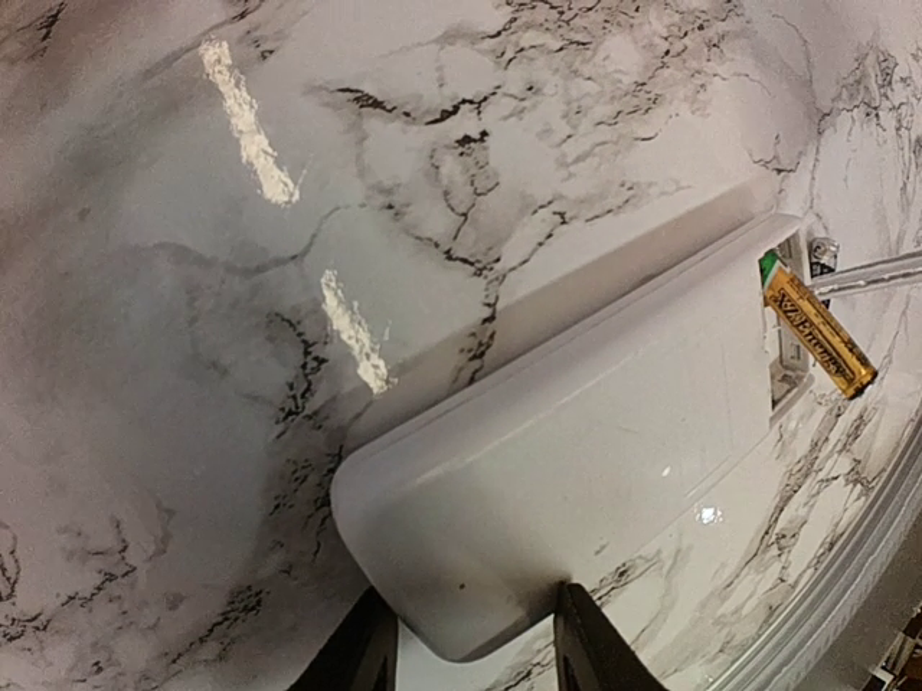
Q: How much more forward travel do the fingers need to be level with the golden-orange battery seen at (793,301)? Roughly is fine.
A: 0.03 m
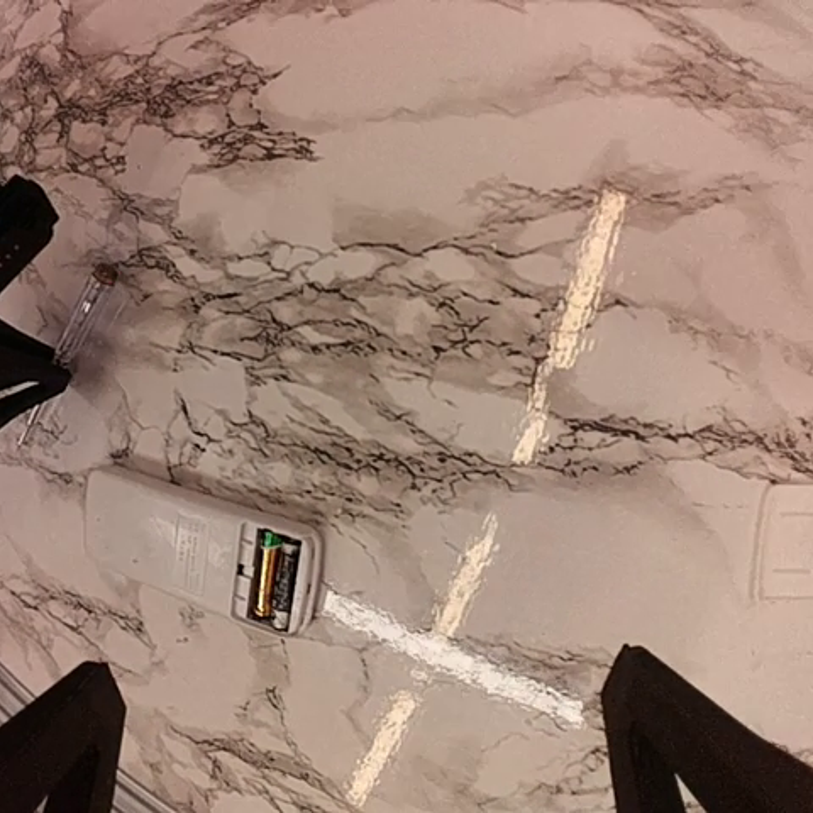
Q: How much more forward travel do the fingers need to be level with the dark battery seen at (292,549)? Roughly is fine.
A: 0.13 m
